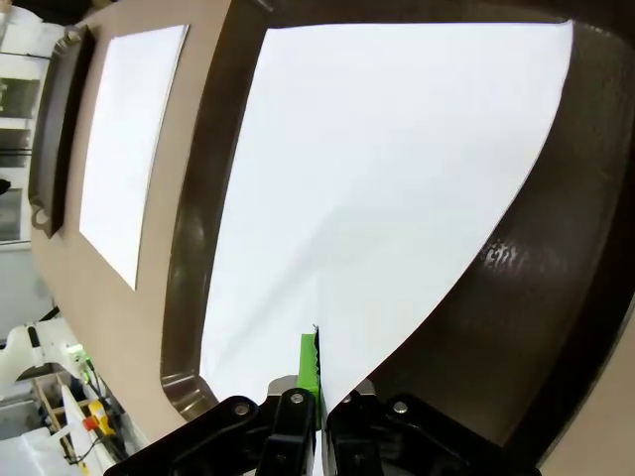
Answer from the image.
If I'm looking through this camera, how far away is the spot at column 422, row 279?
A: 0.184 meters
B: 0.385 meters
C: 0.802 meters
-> A
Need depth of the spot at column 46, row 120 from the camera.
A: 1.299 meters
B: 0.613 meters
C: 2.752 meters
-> B
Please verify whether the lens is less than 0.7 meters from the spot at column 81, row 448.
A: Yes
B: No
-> B
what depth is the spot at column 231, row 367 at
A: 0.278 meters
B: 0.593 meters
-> A
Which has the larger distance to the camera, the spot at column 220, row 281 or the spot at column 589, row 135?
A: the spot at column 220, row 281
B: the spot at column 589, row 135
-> A
